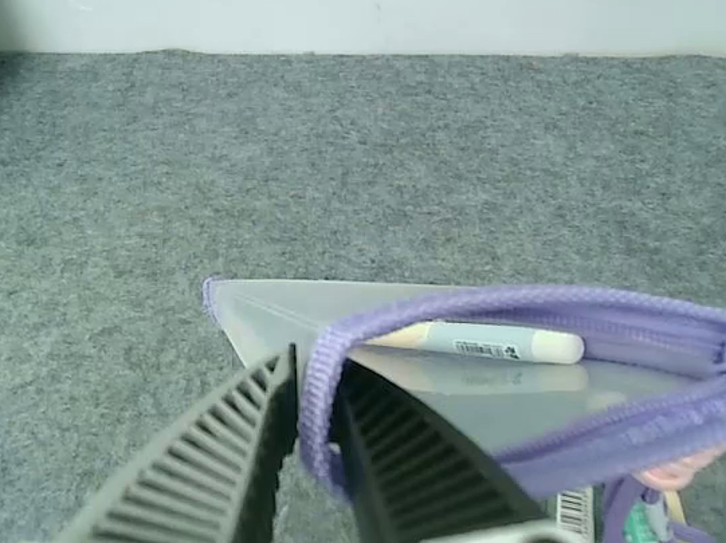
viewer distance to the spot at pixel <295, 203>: 38.5 centimetres
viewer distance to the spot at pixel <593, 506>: 26.9 centimetres
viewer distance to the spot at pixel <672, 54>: 51.5 centimetres
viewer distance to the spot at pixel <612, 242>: 38.1 centimetres
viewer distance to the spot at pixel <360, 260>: 36.0 centimetres
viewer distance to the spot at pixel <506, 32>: 48.8 centimetres
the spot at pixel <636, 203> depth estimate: 40.4 centimetres
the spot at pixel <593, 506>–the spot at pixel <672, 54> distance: 40.8 centimetres
